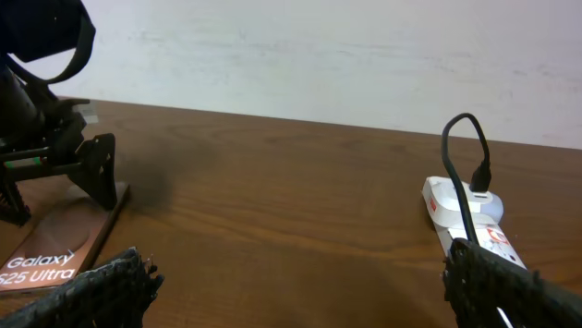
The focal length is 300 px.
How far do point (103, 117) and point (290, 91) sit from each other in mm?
377

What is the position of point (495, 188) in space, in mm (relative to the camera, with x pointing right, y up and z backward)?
(288, -35, -422)

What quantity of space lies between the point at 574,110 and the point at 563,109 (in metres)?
0.015

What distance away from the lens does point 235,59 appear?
1.834 feet

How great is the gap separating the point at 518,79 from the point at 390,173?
0.276 meters

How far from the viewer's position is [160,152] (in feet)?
1.580

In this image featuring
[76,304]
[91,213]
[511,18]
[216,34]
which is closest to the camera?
[76,304]

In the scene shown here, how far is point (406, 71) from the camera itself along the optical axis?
51.5cm

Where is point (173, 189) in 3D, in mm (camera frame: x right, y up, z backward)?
(-158, -34, -399)

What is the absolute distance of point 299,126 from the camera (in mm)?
583

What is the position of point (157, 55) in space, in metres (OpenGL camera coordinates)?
(-0.263, 0.213, -0.583)

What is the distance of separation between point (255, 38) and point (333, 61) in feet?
0.474

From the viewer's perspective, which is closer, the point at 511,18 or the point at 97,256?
the point at 97,256

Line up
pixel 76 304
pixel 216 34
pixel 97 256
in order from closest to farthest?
pixel 76 304
pixel 97 256
pixel 216 34

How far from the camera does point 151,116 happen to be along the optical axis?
0.603 m

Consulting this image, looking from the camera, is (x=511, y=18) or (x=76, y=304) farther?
(x=511, y=18)

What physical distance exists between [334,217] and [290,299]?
122 millimetres

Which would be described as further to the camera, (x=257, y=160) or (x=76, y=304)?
(x=257, y=160)

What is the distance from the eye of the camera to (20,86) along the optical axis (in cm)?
24.6

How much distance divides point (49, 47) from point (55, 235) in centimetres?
19.2

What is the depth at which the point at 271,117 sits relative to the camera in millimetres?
610

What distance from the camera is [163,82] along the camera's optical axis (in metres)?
0.611

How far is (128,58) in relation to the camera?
0.598 metres
